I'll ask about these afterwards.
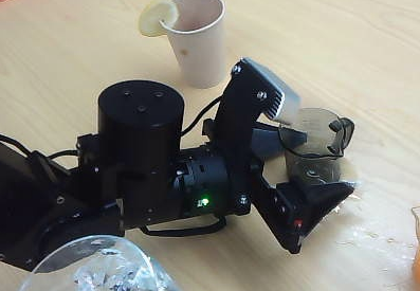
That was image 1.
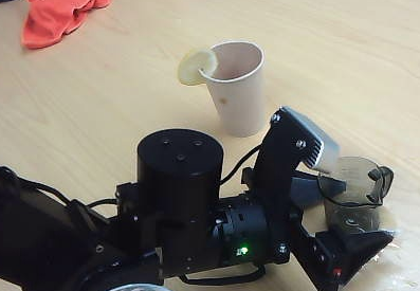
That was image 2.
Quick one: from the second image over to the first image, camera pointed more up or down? down
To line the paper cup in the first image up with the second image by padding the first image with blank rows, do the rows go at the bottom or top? top
